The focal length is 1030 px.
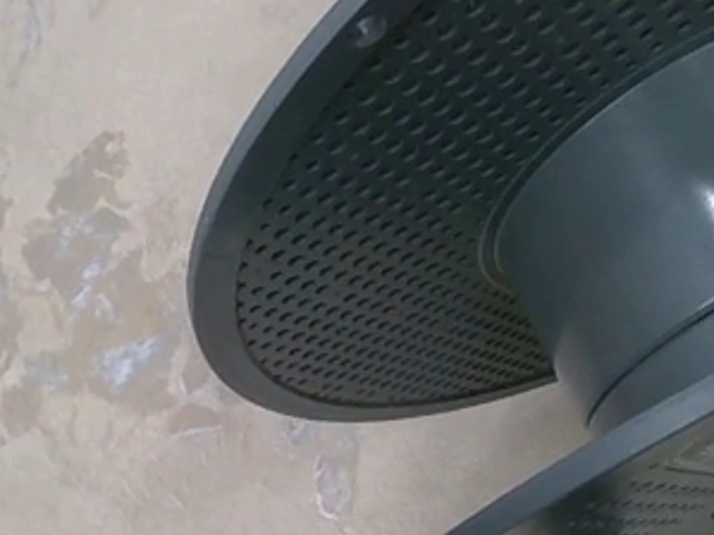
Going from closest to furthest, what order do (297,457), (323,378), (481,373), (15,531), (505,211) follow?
(505,211)
(323,378)
(481,373)
(297,457)
(15,531)

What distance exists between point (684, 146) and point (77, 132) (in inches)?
11.38

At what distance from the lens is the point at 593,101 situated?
150 mm

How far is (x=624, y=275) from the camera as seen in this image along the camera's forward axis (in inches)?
5.85

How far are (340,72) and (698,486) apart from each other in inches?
2.70

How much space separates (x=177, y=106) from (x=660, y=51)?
0.258 meters

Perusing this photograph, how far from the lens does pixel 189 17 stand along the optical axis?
391 millimetres

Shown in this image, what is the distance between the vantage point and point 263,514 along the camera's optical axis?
31.3cm

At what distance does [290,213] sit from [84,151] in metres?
0.254

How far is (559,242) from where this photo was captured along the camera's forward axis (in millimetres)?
158

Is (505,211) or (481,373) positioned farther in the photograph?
(481,373)

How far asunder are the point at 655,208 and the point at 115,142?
27.2cm

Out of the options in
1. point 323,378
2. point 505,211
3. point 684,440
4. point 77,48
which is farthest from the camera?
point 77,48

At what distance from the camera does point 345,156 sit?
0.475ft

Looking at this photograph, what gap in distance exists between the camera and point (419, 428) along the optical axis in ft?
1.003

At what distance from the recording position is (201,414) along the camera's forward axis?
332 mm

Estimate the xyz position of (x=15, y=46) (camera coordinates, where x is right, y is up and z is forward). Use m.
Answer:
(-0.136, 0.086, 0.416)

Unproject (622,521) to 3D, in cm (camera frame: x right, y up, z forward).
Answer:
(3.4, -3.3, 13.1)

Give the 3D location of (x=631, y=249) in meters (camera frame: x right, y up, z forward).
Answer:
(0.039, 0.002, 0.148)

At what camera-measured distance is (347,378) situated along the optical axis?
198mm

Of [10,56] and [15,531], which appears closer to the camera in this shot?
[15,531]

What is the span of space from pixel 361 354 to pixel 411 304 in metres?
0.016

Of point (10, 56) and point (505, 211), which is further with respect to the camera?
point (10, 56)
